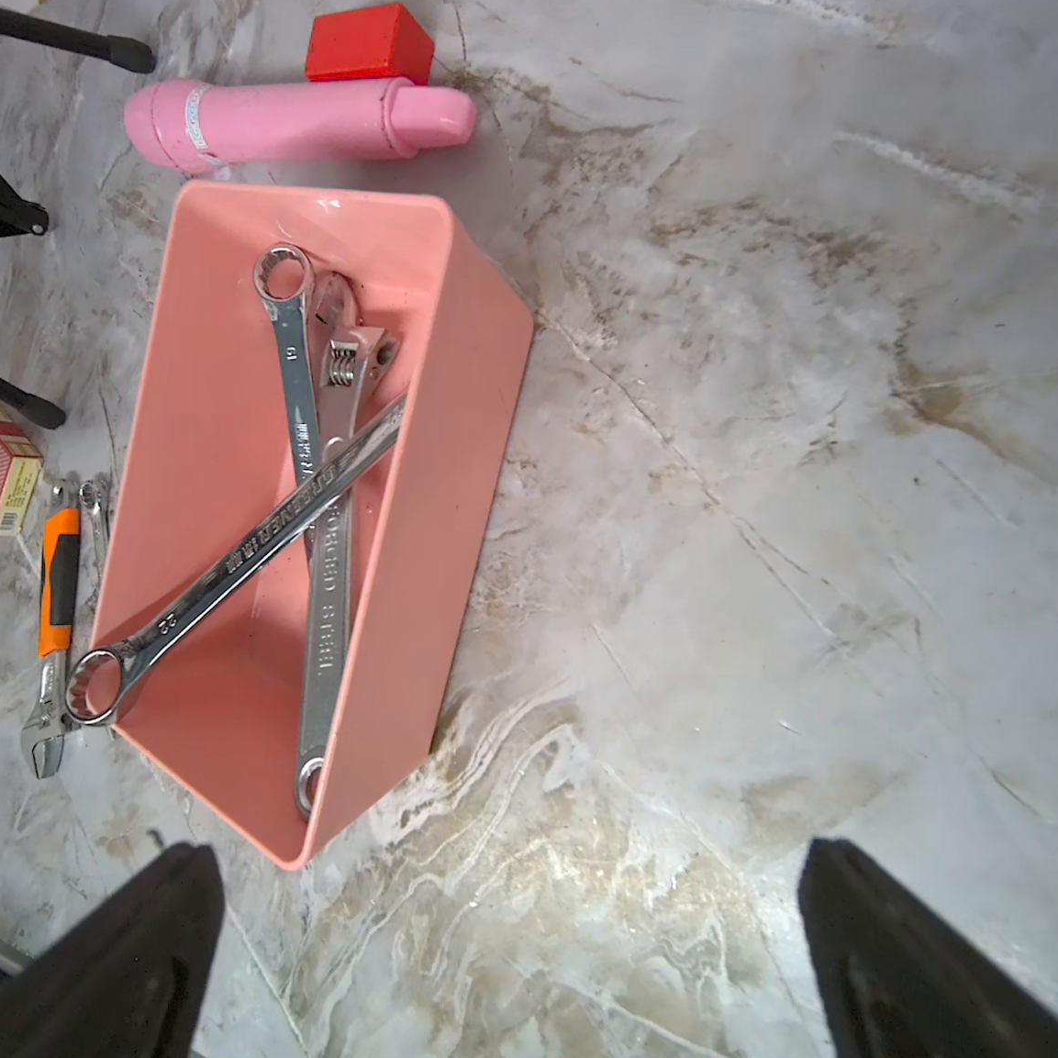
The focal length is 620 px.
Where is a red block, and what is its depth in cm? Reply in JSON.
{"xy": [371, 39], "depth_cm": 29.5}
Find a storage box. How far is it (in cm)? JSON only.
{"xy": [211, 717], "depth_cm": 30.5}
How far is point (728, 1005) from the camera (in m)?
0.235
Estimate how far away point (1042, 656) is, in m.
0.195
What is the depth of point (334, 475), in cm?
28.2
